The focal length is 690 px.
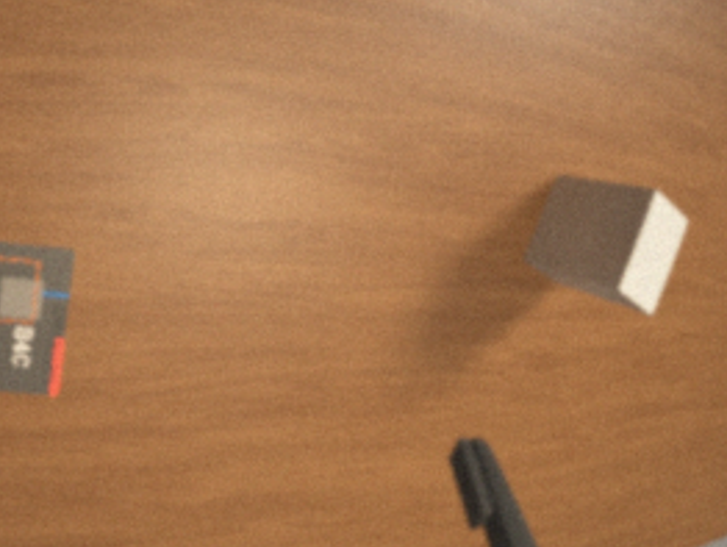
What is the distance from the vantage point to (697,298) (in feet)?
2.041

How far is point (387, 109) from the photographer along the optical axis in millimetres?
424

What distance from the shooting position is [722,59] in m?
0.587

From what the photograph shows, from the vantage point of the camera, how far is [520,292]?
19.87 inches

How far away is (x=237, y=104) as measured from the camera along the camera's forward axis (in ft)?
1.241

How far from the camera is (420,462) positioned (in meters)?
0.493

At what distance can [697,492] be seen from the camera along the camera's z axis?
0.708 meters

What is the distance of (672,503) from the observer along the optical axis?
68.5 cm

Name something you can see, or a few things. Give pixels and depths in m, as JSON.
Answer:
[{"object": "card", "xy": [18, 317], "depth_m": 0.339}, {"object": "box", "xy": [606, 240], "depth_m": 0.441}]
